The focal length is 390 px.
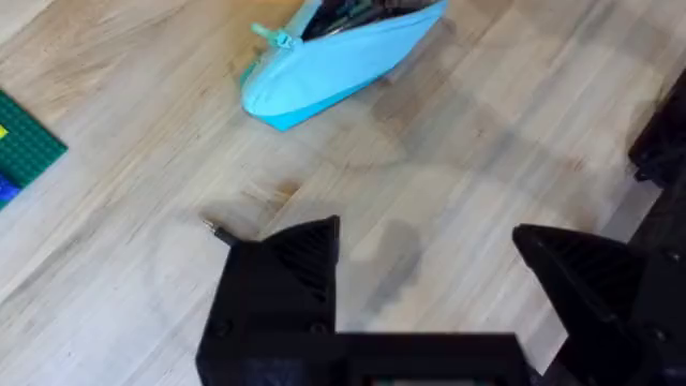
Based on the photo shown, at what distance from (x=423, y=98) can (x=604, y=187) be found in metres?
0.26

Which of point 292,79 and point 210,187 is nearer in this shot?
point 292,79

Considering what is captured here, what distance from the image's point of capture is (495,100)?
0.49 metres

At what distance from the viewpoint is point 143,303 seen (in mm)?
389

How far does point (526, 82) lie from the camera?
19.58 inches

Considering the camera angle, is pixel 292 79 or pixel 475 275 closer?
pixel 292 79

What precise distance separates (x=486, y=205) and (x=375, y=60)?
0.707 feet

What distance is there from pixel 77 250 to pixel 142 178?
0.09m

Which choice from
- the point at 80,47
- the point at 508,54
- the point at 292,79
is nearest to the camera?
the point at 292,79

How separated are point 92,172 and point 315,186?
0.742 feet

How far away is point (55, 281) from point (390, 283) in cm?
33.8

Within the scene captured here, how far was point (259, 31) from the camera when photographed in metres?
0.37

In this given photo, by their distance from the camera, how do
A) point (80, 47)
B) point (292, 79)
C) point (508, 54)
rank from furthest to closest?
point (508, 54)
point (80, 47)
point (292, 79)

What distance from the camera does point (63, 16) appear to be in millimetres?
405

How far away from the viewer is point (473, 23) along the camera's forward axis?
492 mm

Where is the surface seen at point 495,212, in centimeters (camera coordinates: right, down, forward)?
(18.7, 1.9, 46.9)

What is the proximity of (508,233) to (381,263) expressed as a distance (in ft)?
0.54

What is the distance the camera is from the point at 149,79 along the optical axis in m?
0.41

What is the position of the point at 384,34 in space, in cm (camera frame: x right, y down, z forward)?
(4.1, -15.2, 36.5)

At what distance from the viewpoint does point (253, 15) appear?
441 millimetres

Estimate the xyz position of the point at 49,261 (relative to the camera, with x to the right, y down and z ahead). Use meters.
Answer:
(-0.282, 0.062, 0.379)

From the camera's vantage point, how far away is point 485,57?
49.0 centimetres
